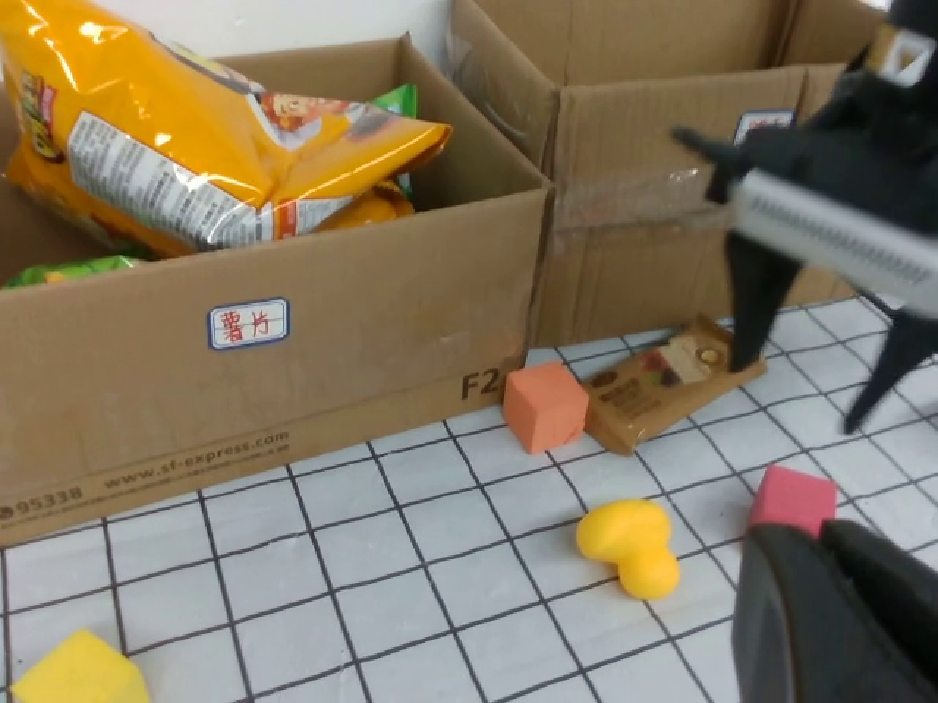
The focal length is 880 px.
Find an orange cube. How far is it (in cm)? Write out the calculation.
Position in the image: (545, 406)
Opposite edges: (532, 366), (559, 445)
Size in pixels = √((559 - 532)² + (445 - 366)²) = 83 px
True size ≈ 5.0 cm
Distance = focal length × true size / size in pixels = 880 × 5.0 / 83 = 53.0 cm
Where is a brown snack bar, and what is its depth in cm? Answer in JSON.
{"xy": [667, 384], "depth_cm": 55.1}
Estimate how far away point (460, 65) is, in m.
0.59
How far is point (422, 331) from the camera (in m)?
0.48
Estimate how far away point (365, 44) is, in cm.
58.6
